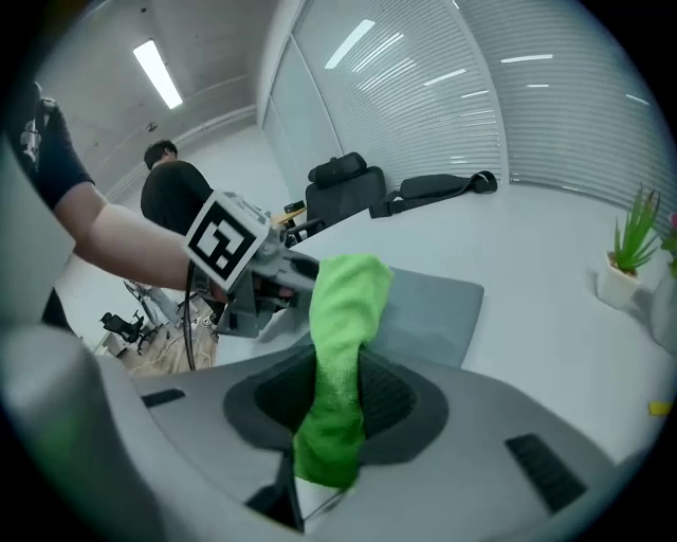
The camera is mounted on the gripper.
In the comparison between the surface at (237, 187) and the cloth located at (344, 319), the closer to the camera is the cloth located at (344, 319).
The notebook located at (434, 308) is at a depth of 15.0 cm.
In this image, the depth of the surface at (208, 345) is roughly 135.6 cm.
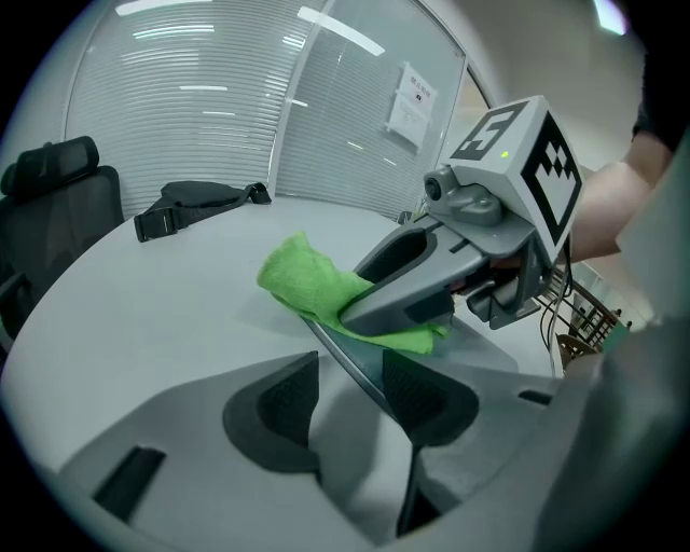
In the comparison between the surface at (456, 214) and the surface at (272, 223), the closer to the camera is the surface at (456, 214).
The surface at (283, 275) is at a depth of 11.5 cm.
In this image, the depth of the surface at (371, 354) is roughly 11.3 cm.
